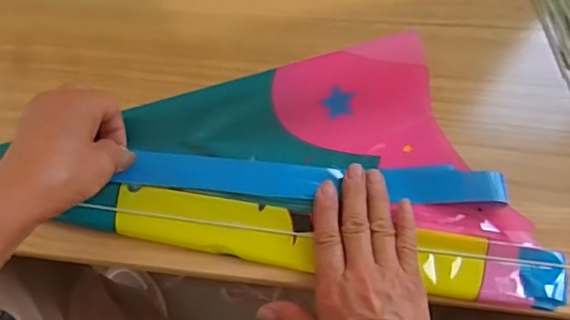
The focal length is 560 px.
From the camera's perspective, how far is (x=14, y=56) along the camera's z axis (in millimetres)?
494

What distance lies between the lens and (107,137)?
0.430 m

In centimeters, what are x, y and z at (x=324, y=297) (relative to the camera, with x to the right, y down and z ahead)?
(2.8, 9.9, 40.4)

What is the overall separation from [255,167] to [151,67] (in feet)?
0.445

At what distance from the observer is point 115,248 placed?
42.6 centimetres

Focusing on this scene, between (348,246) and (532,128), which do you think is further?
(532,128)

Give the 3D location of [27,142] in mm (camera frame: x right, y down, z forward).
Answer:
(-170, -11, 365)

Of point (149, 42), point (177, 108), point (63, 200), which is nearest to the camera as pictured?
point (63, 200)

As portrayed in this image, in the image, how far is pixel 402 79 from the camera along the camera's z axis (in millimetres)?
479

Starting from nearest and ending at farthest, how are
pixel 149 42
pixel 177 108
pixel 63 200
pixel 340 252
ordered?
pixel 63 200
pixel 340 252
pixel 177 108
pixel 149 42

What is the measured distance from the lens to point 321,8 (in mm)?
534

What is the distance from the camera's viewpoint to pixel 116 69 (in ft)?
1.637

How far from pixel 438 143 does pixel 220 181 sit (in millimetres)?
181

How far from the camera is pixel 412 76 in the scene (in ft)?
1.574

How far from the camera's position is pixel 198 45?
1.685 feet

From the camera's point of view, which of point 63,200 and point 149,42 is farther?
point 149,42

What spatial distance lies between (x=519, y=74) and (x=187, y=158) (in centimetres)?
30.0

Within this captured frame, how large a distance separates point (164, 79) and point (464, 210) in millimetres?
277

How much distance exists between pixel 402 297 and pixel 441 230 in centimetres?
7.6

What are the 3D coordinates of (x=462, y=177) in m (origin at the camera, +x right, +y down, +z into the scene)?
(0.140, 0.014, 0.456)

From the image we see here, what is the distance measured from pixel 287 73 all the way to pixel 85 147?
0.179 metres

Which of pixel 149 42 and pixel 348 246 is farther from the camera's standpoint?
pixel 149 42

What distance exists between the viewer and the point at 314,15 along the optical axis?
0.528 m
